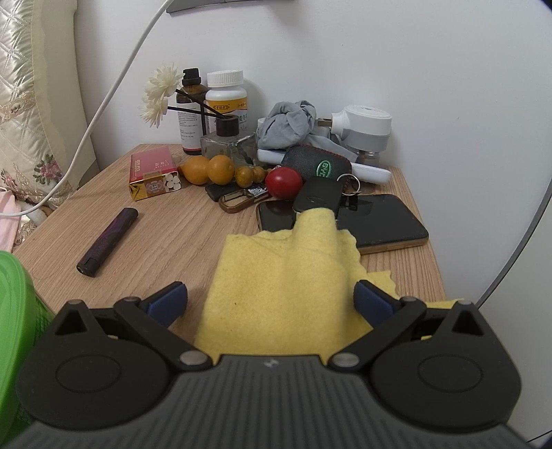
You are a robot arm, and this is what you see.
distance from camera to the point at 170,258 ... 182 millimeters
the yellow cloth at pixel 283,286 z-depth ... 118 millimeters
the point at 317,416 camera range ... 39 millimeters
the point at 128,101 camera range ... 337 millimeters
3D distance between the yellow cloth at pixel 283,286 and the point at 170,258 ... 103 millimeters
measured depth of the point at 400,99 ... 263 millimeters
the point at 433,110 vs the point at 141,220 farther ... the point at 433,110
